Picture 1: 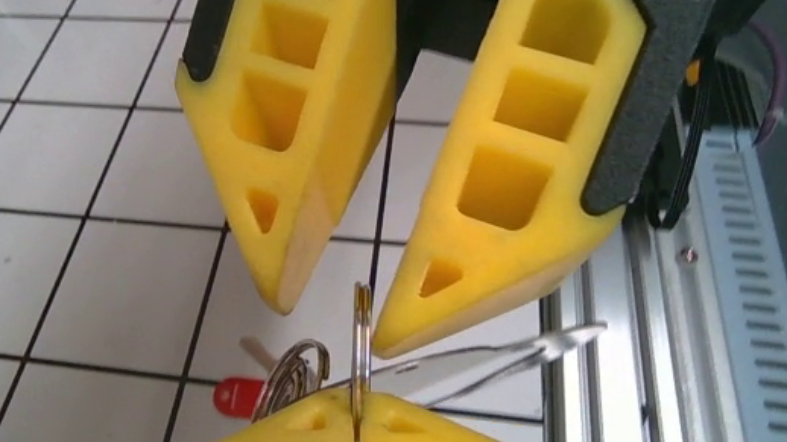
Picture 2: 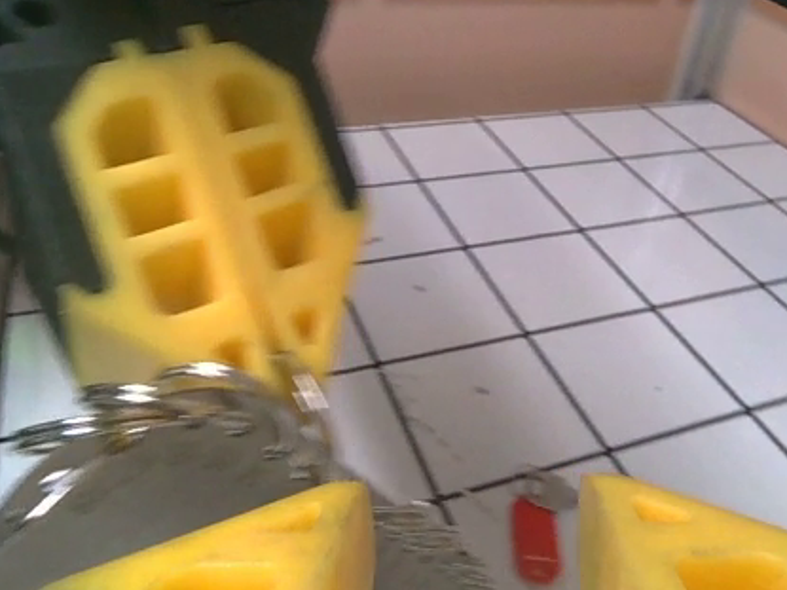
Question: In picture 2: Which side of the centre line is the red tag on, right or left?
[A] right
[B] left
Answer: A

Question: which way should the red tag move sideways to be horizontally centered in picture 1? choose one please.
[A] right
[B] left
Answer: A

